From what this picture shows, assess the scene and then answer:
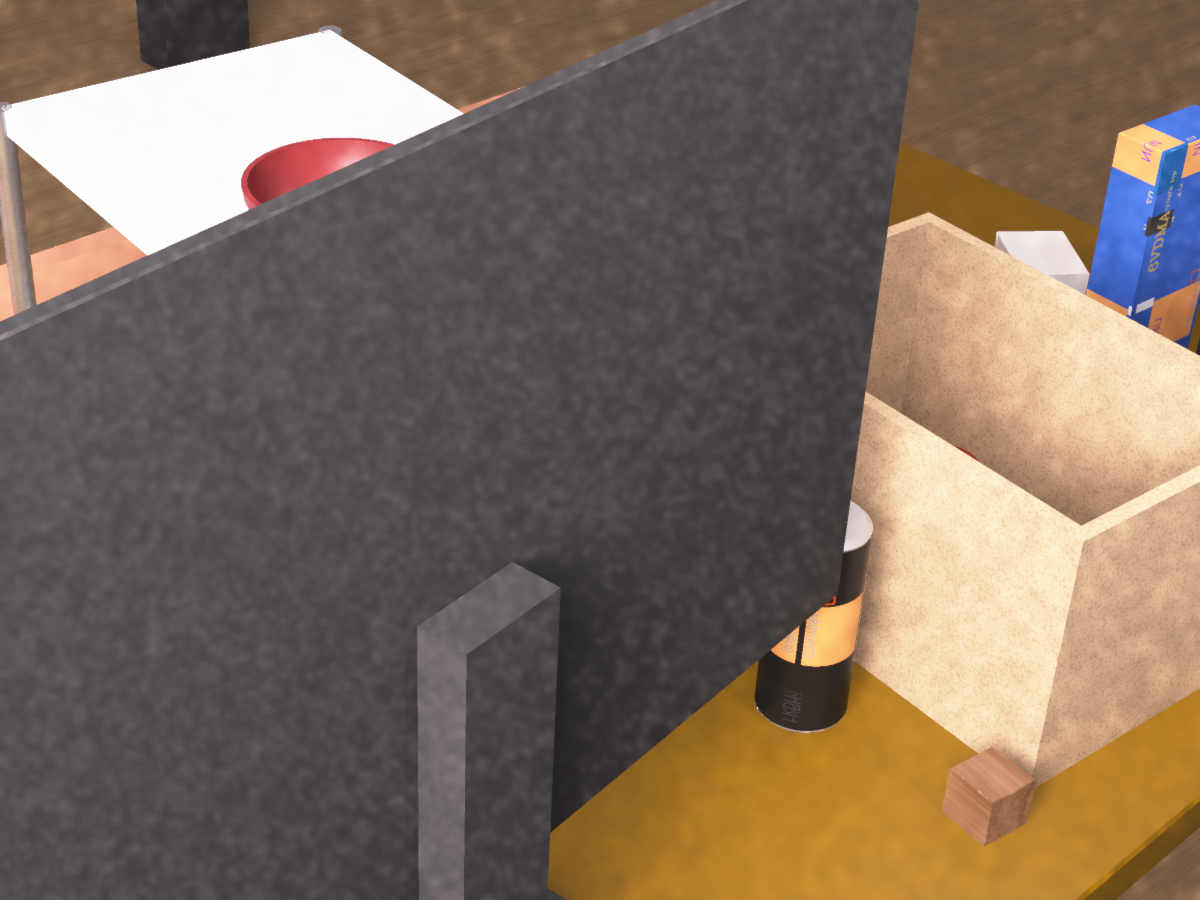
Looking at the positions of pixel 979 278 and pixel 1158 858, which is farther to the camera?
pixel 979 278

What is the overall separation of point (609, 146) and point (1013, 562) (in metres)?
0.421

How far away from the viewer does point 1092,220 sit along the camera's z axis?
11.530 feet

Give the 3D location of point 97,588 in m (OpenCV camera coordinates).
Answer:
(-0.154, 0.043, 0.630)

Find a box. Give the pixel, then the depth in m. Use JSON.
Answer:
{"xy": [1153, 227], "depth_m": 1.418}

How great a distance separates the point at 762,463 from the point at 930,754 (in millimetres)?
272

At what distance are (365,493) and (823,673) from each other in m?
0.470

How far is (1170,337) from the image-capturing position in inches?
59.27

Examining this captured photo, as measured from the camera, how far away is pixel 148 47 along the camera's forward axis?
12.635 ft

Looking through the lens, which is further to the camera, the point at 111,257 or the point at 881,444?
the point at 111,257

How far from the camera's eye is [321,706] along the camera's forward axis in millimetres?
750

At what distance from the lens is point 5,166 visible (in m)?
1.107

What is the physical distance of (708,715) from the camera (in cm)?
116.7

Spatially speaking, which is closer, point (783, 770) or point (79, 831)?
point (79, 831)

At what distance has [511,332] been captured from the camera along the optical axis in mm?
755

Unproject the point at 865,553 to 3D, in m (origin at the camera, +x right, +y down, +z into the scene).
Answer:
(0.142, 0.055, 1.097)

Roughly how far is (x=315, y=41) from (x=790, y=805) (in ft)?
1.678

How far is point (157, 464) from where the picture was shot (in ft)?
2.067
